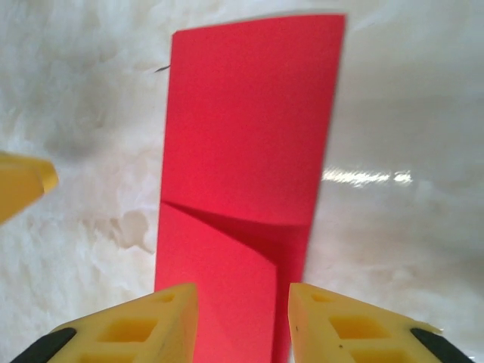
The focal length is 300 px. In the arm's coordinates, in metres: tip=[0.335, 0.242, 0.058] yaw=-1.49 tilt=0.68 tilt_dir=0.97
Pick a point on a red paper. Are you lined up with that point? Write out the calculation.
Red paper: pixel (249, 136)
Where the gripper would land if lowered vertically: (301, 258)
Error right in the picture ≈ -0.025 m
Error up in the picture ≈ 0.057 m
Picture right, in the arm's axes = (cos(yaw), sin(yaw)) = (cos(-1.49), sin(-1.49)) = (0.081, -0.997)
Picture up, in the arm's axes = (-sin(yaw), cos(yaw)) = (0.997, 0.081)
Move = error right · picture right + error up · picture up = -0.025 · (0.081, -0.997) + 0.057 · (0.997, 0.081) = (0.055, 0.030) m
Target = tip + move = (0.335, 0.242) + (0.055, 0.030) = (0.390, 0.272) m
Length of the move = √(0.055² + 0.030²) = 0.063 m
Lined up (within 0.02 m)? 0.063 ≥ 0.02, so no
